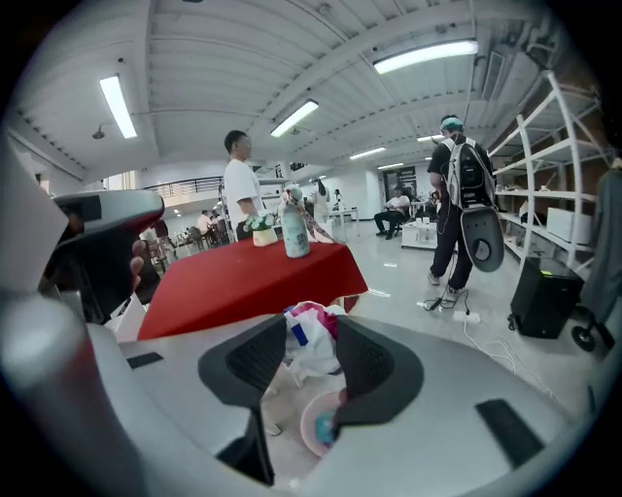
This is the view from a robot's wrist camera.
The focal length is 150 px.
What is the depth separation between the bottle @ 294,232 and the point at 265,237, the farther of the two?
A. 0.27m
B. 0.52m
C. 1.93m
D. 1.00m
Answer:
A.
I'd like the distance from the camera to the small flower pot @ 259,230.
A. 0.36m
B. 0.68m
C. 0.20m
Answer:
B.
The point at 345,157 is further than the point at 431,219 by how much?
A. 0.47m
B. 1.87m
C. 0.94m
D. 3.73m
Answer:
C.
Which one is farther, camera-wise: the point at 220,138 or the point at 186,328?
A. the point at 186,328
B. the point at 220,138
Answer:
B.
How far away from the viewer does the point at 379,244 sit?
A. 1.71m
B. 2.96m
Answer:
B.
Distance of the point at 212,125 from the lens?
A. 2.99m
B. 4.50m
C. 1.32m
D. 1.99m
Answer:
D.
